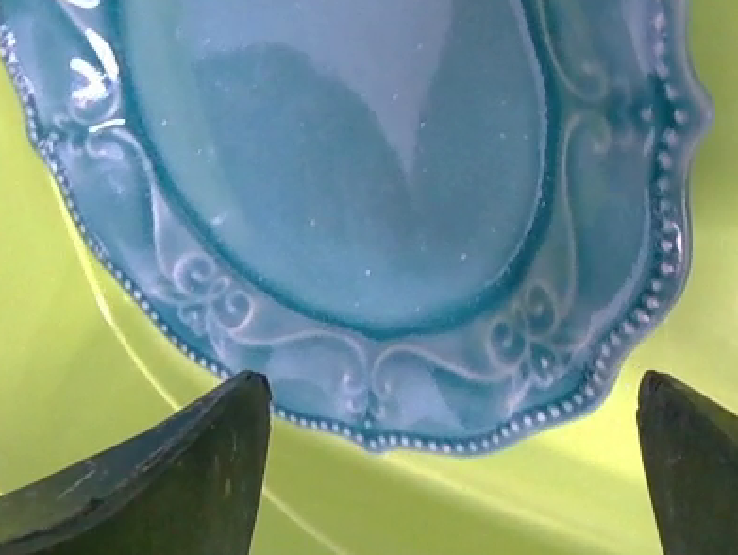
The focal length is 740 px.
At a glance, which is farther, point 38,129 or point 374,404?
point 38,129

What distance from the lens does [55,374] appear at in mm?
269

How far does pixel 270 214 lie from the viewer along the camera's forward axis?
0.742ft

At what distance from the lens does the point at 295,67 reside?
20.0cm

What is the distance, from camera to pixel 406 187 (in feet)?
0.64

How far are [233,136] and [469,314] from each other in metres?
0.09

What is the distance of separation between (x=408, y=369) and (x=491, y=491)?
0.06 m

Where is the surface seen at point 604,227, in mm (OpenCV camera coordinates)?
(50, -11, 154)

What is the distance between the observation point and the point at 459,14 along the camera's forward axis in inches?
6.50

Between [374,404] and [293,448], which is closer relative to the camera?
[374,404]

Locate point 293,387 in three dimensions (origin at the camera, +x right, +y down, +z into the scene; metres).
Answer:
(-0.023, 0.035, 0.237)

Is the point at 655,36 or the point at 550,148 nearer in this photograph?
the point at 655,36

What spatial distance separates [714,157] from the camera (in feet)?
0.50

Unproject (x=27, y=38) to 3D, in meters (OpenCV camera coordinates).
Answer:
(-0.098, -0.069, 0.228)

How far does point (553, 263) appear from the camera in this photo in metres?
0.17

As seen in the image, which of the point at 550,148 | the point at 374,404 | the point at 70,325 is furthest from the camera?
the point at 70,325

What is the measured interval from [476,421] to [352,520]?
0.07m

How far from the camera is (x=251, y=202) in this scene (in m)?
0.23

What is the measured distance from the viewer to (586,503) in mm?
220

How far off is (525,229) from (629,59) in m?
0.05

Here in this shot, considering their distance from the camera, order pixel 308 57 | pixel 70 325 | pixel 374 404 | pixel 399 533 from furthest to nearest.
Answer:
1. pixel 70 325
2. pixel 399 533
3. pixel 374 404
4. pixel 308 57

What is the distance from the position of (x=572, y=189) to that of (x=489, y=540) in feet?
0.42

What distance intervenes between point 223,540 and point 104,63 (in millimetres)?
159
